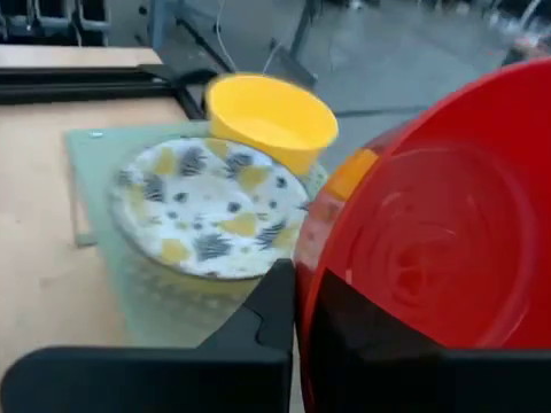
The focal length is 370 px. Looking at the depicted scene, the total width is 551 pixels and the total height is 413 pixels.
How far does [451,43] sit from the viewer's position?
4.659 m

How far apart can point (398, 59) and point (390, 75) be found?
0.554 meters

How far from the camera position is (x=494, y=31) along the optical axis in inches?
183.20

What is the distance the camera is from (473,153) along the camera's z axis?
137mm

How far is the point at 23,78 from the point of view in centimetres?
52.9

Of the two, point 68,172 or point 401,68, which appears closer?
point 68,172

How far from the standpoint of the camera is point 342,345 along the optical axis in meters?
0.064

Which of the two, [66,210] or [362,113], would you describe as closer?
[66,210]

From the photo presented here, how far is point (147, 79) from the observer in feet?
2.057

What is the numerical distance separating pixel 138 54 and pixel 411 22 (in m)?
5.087

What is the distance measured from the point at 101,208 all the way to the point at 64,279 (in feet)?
0.479

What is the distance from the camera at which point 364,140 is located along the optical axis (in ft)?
8.285

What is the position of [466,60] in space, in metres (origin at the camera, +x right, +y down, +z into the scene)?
(2.190, -1.682, 4.376)

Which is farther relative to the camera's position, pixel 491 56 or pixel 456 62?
pixel 491 56

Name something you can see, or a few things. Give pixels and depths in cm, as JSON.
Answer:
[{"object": "red bowl", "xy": [462, 218], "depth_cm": 14.5}]

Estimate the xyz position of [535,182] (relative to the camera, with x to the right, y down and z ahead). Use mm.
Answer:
(98, -9, 145)

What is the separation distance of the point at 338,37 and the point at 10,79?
150.96 inches

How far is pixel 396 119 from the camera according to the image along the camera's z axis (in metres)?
2.876
